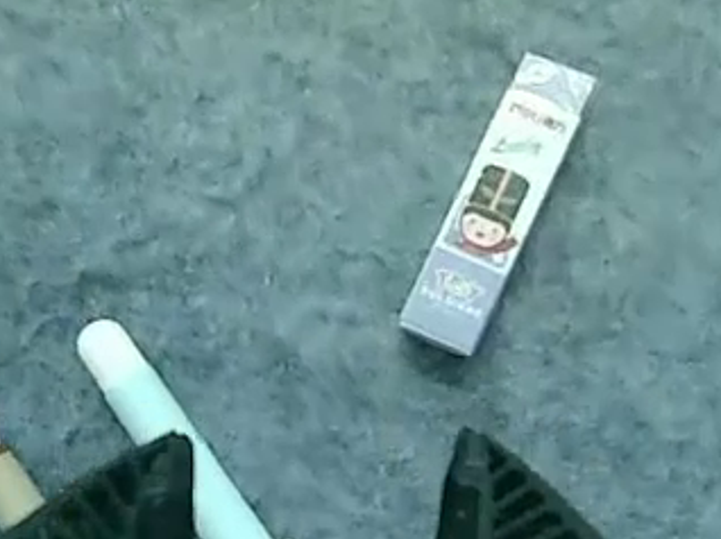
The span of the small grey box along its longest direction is 6.1 centimetres.
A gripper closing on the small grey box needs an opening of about 1.6 centimetres.
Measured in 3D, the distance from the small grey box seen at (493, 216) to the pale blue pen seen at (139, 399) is 8.2 centimetres.
